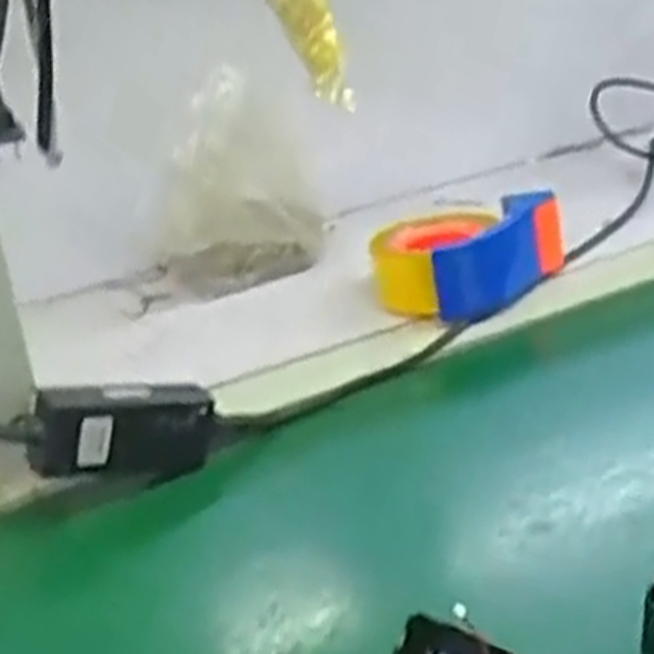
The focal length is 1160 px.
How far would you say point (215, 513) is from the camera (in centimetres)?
77.2

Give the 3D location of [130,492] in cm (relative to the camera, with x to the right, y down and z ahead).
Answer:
(-12.2, 10.3, 71.4)

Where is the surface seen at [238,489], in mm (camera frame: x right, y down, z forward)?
(-62, 113, 797)

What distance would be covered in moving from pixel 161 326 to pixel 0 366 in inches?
9.65

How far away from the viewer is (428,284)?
35.25 inches

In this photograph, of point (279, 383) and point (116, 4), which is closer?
point (279, 383)

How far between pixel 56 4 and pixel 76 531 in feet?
1.690

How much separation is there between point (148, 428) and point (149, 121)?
1.384 ft

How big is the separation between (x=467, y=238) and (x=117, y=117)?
1.152 ft

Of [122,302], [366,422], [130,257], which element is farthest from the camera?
[130,257]

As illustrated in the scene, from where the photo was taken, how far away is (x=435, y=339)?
884 mm

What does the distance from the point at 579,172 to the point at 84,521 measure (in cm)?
70.2

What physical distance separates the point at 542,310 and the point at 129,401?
1.175 ft

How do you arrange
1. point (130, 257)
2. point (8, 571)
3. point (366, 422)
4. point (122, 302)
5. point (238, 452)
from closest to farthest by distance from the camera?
point (8, 571)
point (238, 452)
point (366, 422)
point (122, 302)
point (130, 257)

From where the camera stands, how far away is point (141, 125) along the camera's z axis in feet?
3.492

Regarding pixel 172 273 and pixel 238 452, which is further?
pixel 172 273

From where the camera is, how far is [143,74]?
3.354 ft

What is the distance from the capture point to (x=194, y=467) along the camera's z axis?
0.749 m

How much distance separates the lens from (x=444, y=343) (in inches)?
34.24

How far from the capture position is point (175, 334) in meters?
0.928

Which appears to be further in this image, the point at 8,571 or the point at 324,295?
the point at 324,295

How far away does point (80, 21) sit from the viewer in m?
1.013

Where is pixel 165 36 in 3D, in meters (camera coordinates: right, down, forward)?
(-0.135, -0.243, 0.977)
